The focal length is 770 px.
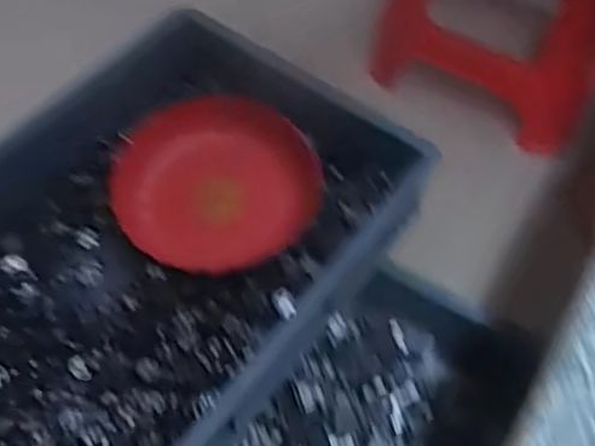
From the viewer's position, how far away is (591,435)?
0.34 m

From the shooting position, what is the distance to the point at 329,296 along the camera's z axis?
2.768 feet

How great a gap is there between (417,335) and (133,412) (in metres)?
0.39

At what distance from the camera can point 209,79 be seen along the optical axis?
107.3cm

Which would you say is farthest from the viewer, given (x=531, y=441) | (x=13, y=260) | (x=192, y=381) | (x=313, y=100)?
(x=313, y=100)

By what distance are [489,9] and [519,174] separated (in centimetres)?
59.2

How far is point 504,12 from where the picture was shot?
1.79m

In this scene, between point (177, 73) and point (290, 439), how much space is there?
51.0 cm

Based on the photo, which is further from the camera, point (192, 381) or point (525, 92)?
point (525, 92)

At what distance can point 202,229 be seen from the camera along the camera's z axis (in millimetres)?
960

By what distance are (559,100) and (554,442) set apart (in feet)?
3.58

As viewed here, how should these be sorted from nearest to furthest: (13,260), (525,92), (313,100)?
(13,260) → (313,100) → (525,92)

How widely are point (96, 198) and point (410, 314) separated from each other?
1.451 feet

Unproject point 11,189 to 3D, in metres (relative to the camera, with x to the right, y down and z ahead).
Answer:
(-0.360, -0.043, 0.988)

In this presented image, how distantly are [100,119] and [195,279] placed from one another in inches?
10.80

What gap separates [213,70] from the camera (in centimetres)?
107.0

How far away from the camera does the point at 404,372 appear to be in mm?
984

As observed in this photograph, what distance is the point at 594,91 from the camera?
128.9 centimetres

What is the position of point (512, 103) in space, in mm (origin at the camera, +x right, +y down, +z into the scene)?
(388, -217, 1381)

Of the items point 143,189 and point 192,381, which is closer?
point 192,381

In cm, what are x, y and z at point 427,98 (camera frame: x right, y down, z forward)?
(24.4, -23.3, 143.8)

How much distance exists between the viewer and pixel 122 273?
970 millimetres

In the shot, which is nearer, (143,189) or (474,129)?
(143,189)
